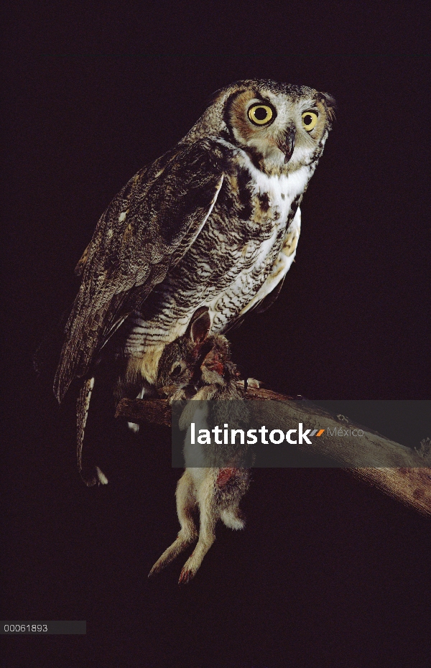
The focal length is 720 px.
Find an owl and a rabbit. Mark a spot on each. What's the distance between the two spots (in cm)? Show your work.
Owl: pixel (195, 235), depth: about 74.6 cm
Rabbit: pixel (202, 483), depth: about 72.6 cm
Offset in the image plane: about 25.2 cm
Depth offset = 74.6 - 72.6 = 2.0 cm
Distance = sqrt(offset in the image plane^2 + depth offset^2) = sqrt(25.2^2 + 2.0^2) = 25.3 cm
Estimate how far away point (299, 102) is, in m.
0.74
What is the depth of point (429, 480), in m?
0.66
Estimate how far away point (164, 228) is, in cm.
74.8
